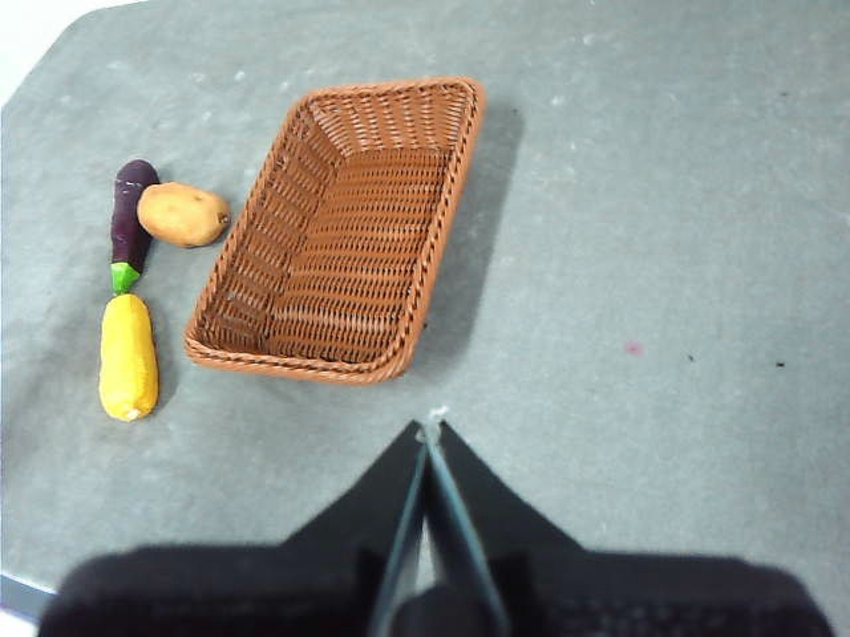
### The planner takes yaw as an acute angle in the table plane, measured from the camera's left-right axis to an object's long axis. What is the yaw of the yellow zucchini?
77°

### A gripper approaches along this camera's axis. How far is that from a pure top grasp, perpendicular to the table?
34°

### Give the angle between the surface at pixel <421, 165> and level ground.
4°

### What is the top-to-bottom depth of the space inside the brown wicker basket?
5.4 centimeters

